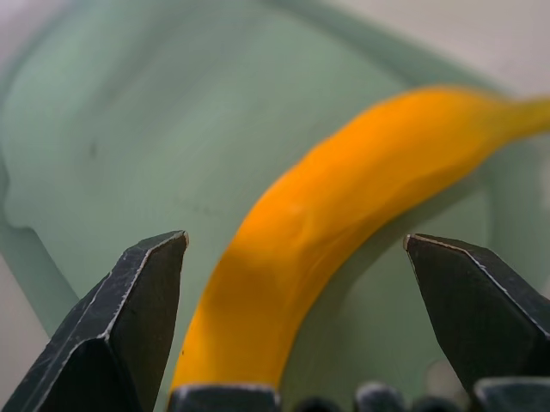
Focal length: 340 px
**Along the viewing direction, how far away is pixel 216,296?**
97 mm

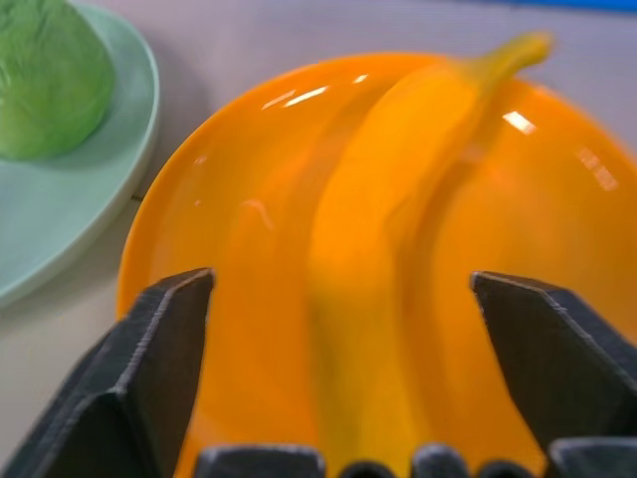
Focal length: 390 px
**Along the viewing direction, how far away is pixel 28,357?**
154 mm

